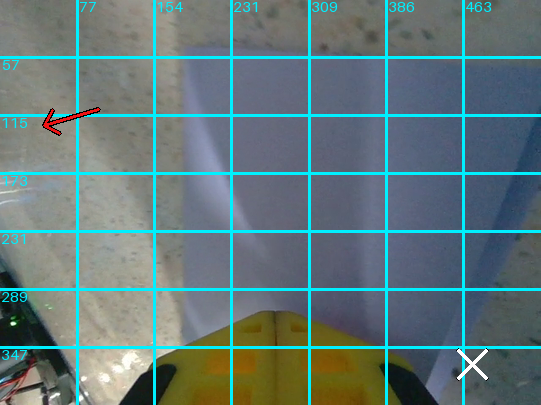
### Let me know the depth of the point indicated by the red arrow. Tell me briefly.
Roughly 0.214 metres.

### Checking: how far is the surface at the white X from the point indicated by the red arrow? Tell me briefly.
About 0.254 metres, straight-line.

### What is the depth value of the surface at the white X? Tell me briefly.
It's about 0.072 metres away.

